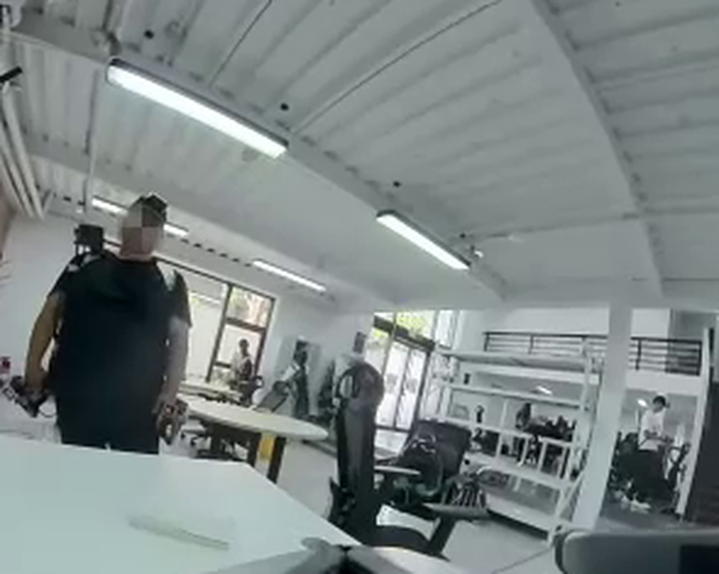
The standing person at (121, 340) lies at roughly 1.25 metres from the camera.
Of the pair the point at (155, 382) and the point at (370, 35), the one farther out is the point at (370, 35).
Measured point to point, the standing person at (121, 340) and the point at (155, 382) are 0.21 metres apart.
Of the point at (209, 150) and the point at (96, 560), the one sitting further away is the point at (209, 150).
The distance from the point at (209, 150) to the point at (52, 465) is 3.34 metres.
The distance separating the point at (370, 35) and the point at (18, 514) is roughly 2.48 metres.
